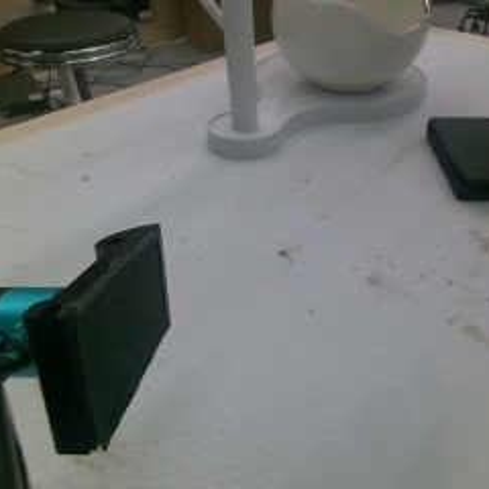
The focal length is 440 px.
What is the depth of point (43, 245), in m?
0.246
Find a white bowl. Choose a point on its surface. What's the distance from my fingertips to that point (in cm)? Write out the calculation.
Where the fingertips would meet: pixel (335, 273), depth ≈ 11.4 cm
White bowl: pixel (349, 41), depth ≈ 34.0 cm
Ahead = object depth - fingertip depth = 34.0 - 11.4 = 22.6 cm
Right of the fingertips ≈ 3.0 cm
Down from the fingertips ≈ -16.4 cm
Total distance = √(ahead² + right² + down²) = √(22.6² + 3.0² + (-16.4)²) = 28.1 cm
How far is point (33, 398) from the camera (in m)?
0.174
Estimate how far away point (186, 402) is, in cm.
17.4
